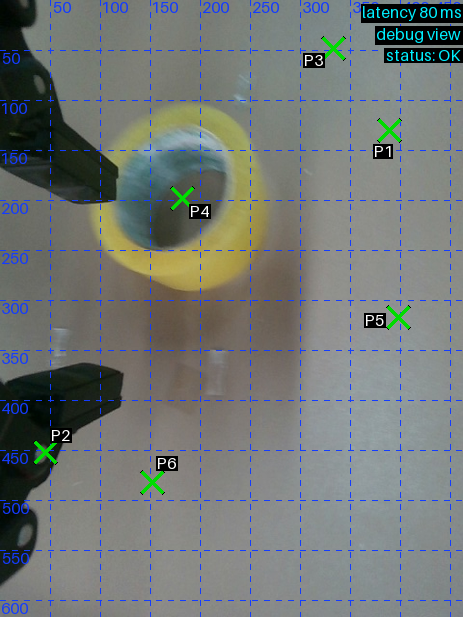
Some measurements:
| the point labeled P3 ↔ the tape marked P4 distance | 14.9 centimeters. |
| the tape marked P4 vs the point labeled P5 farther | The tape marked P4. |
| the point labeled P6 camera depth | 25.2 centimeters. |
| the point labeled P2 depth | 10.1 centimeters. |
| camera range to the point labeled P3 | 26.1 centimeters. |
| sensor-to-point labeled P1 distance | 24.3 centimeters. |
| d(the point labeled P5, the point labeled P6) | 19.3 centimeters. |
